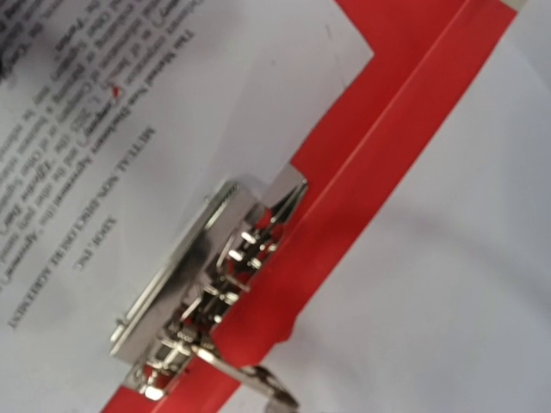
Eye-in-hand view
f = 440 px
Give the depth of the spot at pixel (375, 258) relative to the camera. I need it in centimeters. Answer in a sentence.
In camera coordinates, the spot at pixel (375, 258) has a depth of 14.1cm.

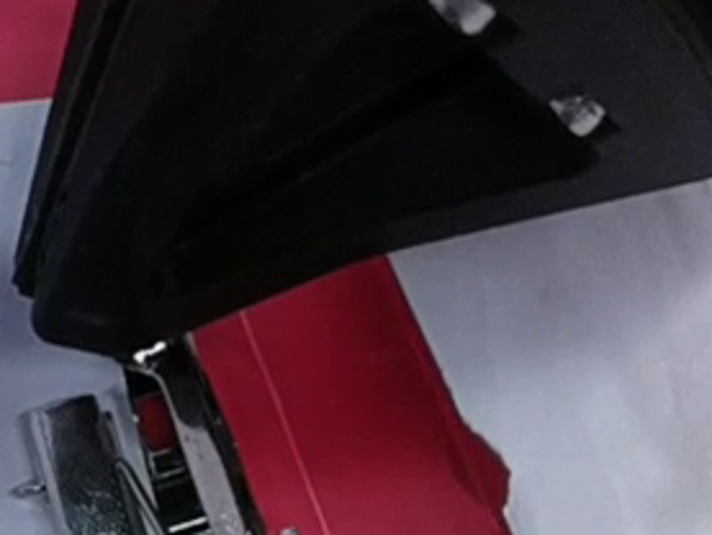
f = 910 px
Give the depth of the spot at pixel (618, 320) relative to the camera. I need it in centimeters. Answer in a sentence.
In camera coordinates, the spot at pixel (618, 320) has a depth of 14.3cm.

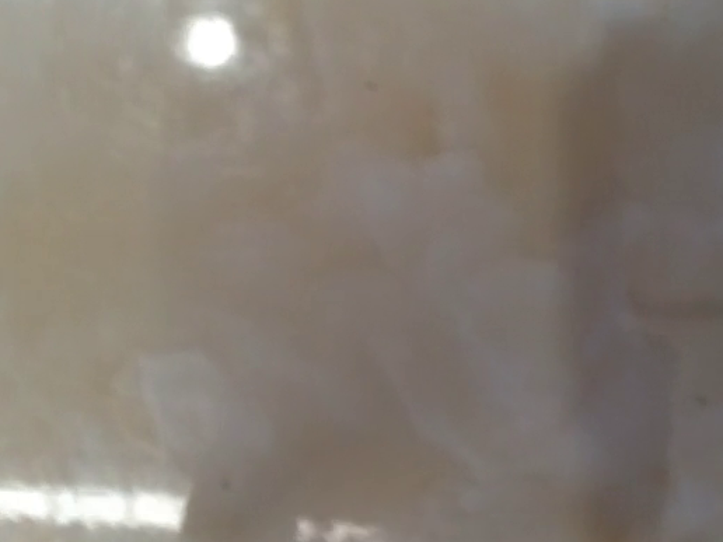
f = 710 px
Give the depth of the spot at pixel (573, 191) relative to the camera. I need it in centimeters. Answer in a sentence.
In camera coordinates, the spot at pixel (573, 191) has a depth of 8.5cm.

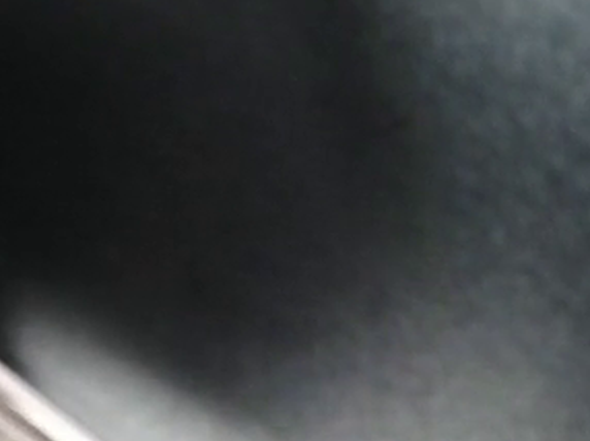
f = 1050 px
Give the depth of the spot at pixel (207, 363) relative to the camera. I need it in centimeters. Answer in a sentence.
In camera coordinates, the spot at pixel (207, 363) has a depth of 13.1cm.

